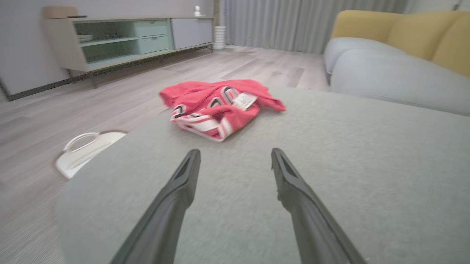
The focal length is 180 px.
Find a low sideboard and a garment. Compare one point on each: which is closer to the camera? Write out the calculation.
Low sideboard: pixel (120, 40), depth ≈ 152.7 cm
Garment: pixel (220, 106), depth ≈ 24.7 cm
Depths: 24.7 < 152.7
Closer: garment
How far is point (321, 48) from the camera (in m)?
3.141
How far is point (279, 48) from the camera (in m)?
3.418
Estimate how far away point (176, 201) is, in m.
0.074
